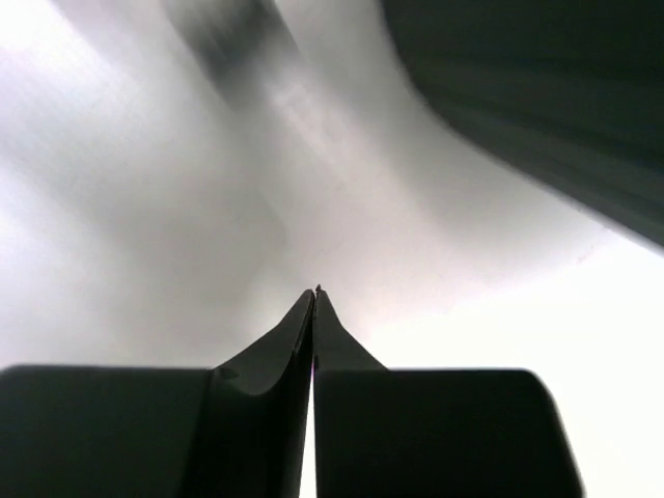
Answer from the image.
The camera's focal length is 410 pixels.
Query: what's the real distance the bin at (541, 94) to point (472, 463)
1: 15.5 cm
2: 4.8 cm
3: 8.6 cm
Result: 3
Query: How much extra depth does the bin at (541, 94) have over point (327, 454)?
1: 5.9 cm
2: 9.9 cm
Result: 1
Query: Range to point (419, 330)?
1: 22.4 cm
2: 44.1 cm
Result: 1
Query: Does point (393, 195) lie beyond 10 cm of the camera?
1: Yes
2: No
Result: 1
